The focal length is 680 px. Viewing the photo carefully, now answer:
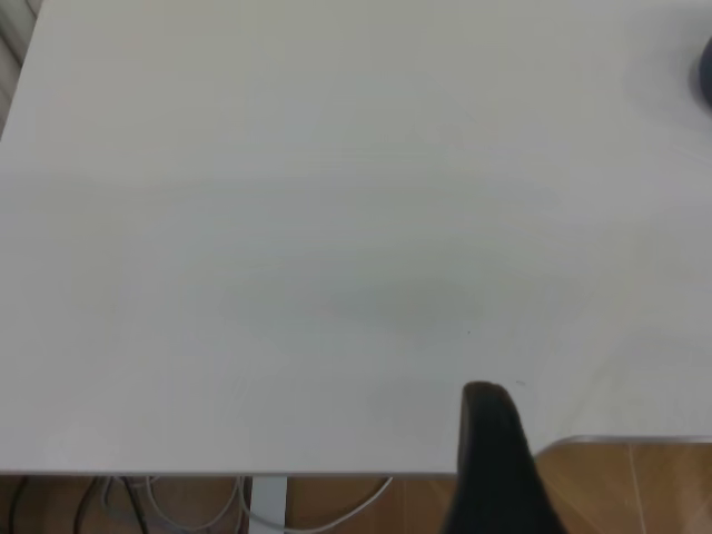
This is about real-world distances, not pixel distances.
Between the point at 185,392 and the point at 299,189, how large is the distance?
183 mm

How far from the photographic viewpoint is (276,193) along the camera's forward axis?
550mm

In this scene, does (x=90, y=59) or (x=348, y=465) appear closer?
(x=348, y=465)

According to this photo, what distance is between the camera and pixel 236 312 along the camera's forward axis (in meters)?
0.504

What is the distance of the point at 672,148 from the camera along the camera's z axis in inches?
22.02

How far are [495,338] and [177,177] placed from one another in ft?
0.936

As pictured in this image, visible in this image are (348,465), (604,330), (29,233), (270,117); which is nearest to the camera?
(348,465)

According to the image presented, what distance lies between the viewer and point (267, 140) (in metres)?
0.573

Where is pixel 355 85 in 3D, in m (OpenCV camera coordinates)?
(-0.007, -0.167, 0.597)

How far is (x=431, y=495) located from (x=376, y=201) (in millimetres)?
905

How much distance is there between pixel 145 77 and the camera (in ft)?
1.987

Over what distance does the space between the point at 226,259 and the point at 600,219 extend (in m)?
0.290

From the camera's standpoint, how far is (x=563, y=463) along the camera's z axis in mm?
1322

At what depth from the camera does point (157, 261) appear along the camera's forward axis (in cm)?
52.4

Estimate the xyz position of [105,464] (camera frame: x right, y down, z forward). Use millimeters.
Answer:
(-171, 126, 455)

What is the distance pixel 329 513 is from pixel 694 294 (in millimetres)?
959

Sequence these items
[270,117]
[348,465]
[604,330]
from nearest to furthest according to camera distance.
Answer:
[348,465], [604,330], [270,117]

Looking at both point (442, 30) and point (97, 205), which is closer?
point (97, 205)

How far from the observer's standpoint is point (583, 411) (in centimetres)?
46.2

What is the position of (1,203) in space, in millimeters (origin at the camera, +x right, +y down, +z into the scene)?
(-290, -58, 551)

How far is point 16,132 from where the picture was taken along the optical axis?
58.2 cm

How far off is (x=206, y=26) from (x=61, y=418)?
370 millimetres

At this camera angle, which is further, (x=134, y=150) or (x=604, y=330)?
(x=134, y=150)
